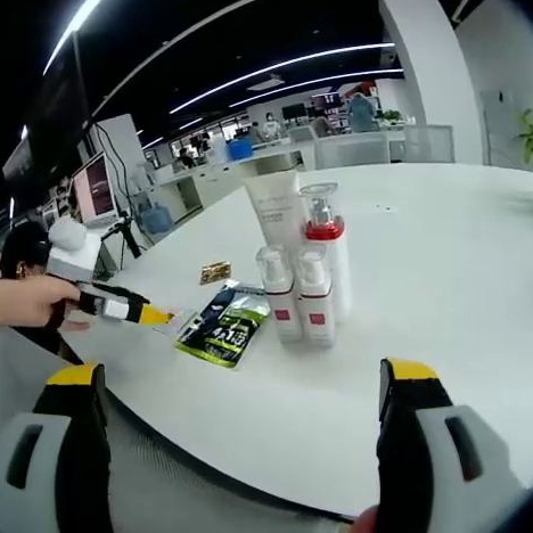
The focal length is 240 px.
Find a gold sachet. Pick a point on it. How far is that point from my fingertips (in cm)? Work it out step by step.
Where the fingertips would meet: pixel (261, 356), depth ≈ 12.8 cm
Gold sachet: pixel (213, 273), depth ≈ 48.5 cm
Forward = object depth − fingertip depth = 48.5 − 12.8 = 35.7 cm
Right of the fingertips ≈ -6.9 cm
Down from the fingertips ≈ -2.5 cm
Distance = √(forward² + right² + down²) = √(35.7² + (-6.9)² + (-2.5)²) = 36.4 cm
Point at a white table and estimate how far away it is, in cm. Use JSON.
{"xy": [448, 248], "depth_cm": 29.9}
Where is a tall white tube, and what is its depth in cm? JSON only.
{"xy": [275, 212], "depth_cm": 24.6}
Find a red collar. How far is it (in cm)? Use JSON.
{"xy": [326, 230], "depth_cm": 22.1}
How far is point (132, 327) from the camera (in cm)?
39.9
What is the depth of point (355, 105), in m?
2.942
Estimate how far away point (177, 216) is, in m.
3.837
